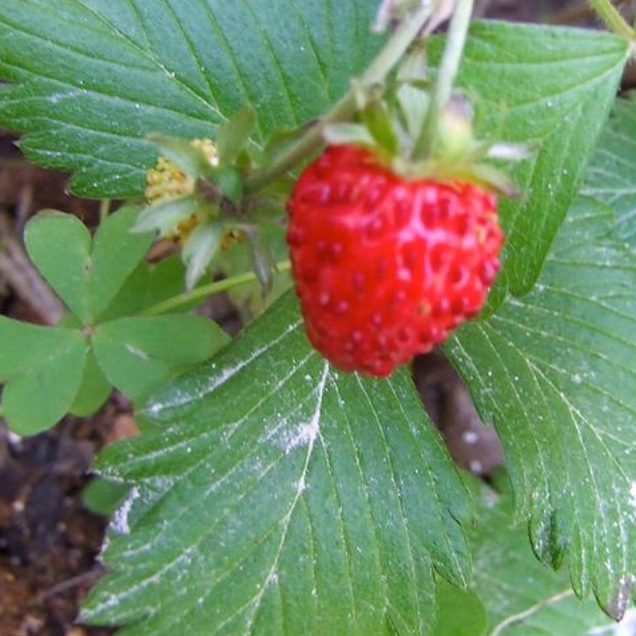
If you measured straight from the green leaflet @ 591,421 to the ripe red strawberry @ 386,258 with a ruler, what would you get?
approximately 3.4 cm
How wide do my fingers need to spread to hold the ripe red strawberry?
approximately 1.4 cm
